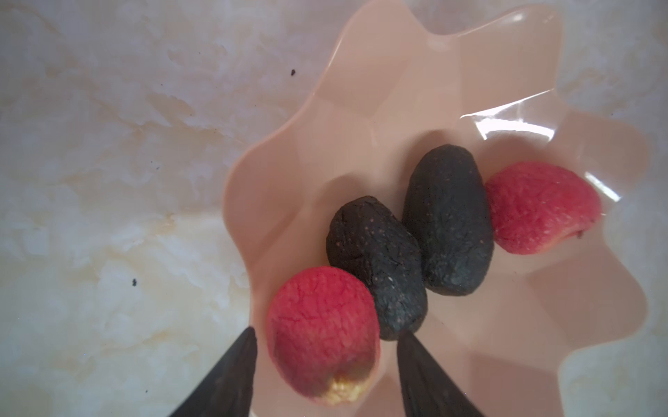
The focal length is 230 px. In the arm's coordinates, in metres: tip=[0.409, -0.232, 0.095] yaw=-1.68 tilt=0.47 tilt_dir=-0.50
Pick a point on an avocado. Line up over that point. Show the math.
Avocado: at (372, 246)
Where the gripper would land: (324, 343)
Gap right in the image ≈ 0.031 m
Gap up in the image ≈ 0.031 m
Image right, in the arm's axes = (cos(yaw), sin(yaw)) = (cos(-1.68), sin(-1.68)) = (-0.109, -0.994)
Image up, in the arm's axes = (-sin(yaw), cos(yaw)) = (0.994, -0.109)
Move = gap right × image right + gap up × image up = 0.031 × (-0.109, -0.994) + 0.031 × (0.994, -0.109) = (0.027, -0.034) m
Target = tip + move = (0.409, -0.232) + (0.027, -0.034) = (0.436, -0.266) m
Length of the move = √(0.027² + (-0.034)²) = 0.043 m
Lined up already (within 0.02 m)? 0.043 ≥ 0.02, so no
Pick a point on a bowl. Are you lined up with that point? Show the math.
Bowl: at (411, 90)
Where the gripper would land: (324, 343)
Gap right in the image ≈ 0.064 m
Gap up in the image ≈ 0.116 m
Image right, in the arm's axes = (cos(yaw), sin(yaw)) = (cos(-1.68), sin(-1.68)) = (-0.109, -0.994)
Image up, in the arm's axes = (-sin(yaw), cos(yaw)) = (0.994, -0.109)
Move = gap right × image right + gap up × image up = 0.064 × (-0.109, -0.994) + 0.116 × (0.994, -0.109) = (0.108, -0.076) m
Target = tip + move = (0.409, -0.232) + (0.108, -0.076) = (0.517, -0.308) m
Length of the move = √(0.108² + (-0.076)²) = 0.132 m
Lined up (within 0.02 m)? 0.132 ≥ 0.02, so no
